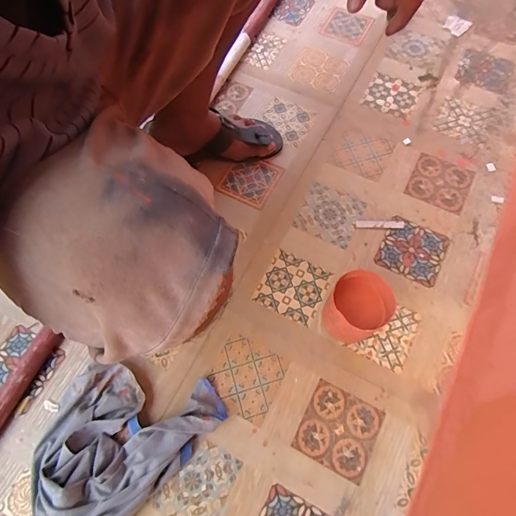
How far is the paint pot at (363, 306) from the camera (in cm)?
55.7
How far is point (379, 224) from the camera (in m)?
0.685
